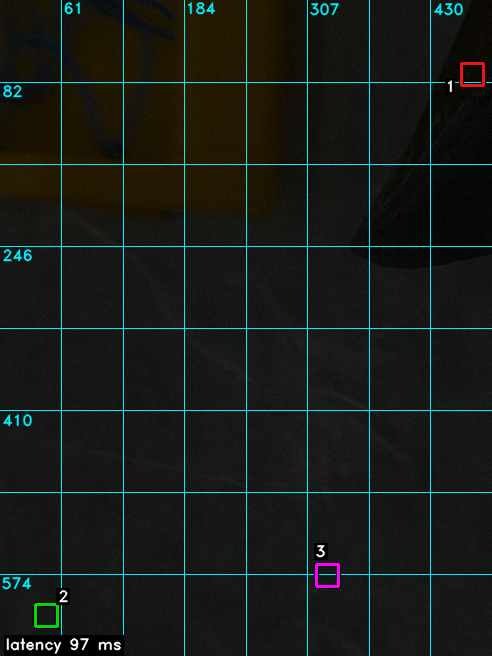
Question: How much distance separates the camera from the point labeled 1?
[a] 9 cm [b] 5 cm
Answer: [a]

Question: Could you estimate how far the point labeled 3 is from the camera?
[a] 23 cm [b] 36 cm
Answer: [a]

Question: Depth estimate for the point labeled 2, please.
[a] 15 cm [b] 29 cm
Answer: [b]

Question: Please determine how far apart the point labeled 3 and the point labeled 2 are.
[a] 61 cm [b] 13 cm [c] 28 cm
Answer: [b]

